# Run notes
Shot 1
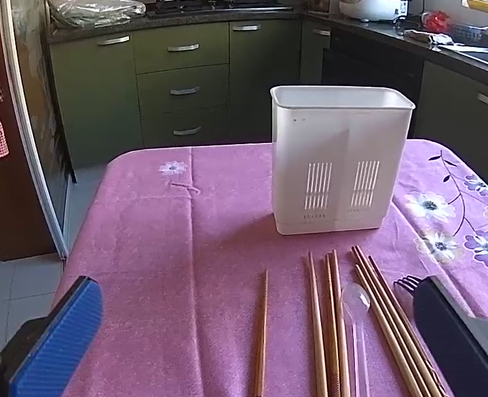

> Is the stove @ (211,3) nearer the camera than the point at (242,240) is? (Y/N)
N
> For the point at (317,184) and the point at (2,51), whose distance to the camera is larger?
the point at (2,51)
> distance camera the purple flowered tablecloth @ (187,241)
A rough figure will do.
42 cm
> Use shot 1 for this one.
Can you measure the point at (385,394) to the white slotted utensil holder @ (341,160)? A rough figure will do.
23 cm
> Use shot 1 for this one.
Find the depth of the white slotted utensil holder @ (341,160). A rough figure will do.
37 cm
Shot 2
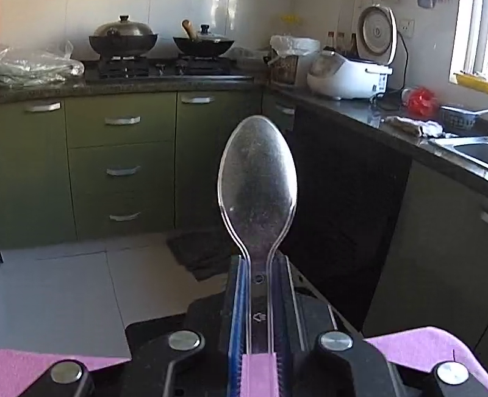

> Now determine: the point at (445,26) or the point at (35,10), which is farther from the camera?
the point at (35,10)
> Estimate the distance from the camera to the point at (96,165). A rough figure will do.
150 cm
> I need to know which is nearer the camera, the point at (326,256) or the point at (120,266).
the point at (326,256)
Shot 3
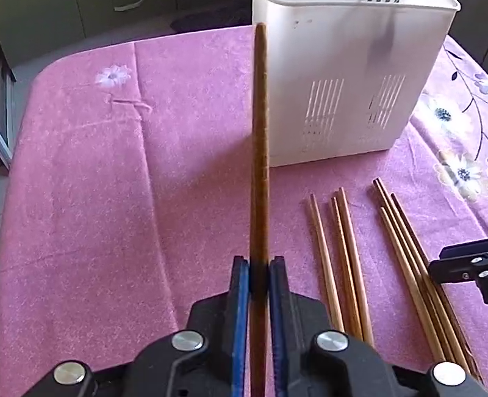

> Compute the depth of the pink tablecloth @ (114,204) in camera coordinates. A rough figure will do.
30 cm
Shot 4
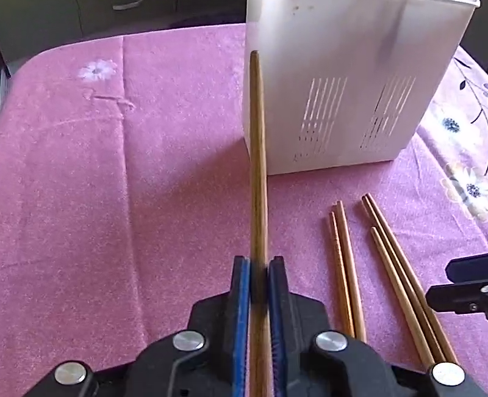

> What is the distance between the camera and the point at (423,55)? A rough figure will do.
21 cm
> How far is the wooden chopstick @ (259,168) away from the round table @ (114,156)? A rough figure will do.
19 cm
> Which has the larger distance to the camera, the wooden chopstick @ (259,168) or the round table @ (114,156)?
the round table
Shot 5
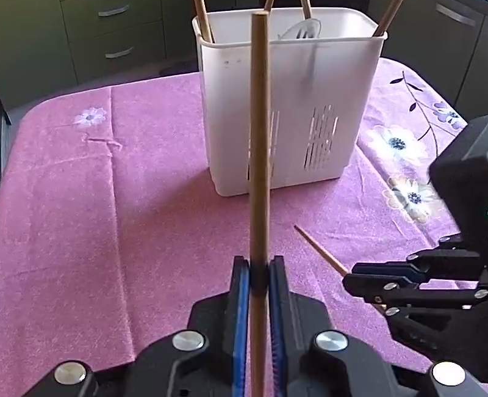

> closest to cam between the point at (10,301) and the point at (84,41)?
the point at (10,301)
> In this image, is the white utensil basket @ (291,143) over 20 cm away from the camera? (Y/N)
Y
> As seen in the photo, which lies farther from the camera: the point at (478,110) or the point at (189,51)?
the point at (189,51)
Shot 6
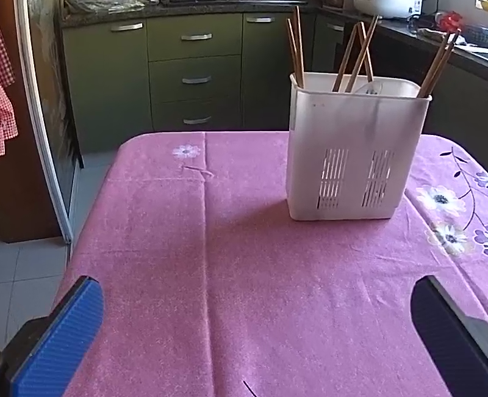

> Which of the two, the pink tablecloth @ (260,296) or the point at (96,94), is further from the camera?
the point at (96,94)
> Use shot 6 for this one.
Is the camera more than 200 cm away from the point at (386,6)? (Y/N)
N
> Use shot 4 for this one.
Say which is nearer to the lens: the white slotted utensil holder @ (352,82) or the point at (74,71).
the white slotted utensil holder @ (352,82)
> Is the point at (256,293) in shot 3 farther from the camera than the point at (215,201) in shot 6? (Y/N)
N
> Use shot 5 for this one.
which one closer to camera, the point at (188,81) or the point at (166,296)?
the point at (166,296)
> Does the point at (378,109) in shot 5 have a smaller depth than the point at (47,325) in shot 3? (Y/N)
N
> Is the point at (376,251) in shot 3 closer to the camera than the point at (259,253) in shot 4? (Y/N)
N
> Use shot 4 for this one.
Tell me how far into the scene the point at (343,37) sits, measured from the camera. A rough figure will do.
19 cm
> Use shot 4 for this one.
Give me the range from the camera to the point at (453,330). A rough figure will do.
22 cm
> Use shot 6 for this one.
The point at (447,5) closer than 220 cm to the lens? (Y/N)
Y
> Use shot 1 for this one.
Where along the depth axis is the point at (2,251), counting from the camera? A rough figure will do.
134 cm
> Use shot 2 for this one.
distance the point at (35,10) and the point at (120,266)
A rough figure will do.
134 cm
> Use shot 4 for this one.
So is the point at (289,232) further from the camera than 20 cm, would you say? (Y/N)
Y
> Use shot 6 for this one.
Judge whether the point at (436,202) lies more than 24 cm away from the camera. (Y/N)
Y
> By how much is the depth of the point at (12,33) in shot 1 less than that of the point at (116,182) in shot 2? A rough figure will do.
65 cm
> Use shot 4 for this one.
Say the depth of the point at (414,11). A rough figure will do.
18 cm
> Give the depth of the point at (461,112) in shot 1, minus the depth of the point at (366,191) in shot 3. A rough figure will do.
69 cm
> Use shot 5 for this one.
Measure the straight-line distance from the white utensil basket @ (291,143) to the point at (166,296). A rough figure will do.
16 cm
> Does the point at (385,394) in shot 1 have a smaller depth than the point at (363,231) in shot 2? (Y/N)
Y
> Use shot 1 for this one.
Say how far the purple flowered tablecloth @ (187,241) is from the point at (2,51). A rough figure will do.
99 cm
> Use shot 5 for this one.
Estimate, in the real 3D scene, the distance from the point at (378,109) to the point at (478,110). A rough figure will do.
61 cm
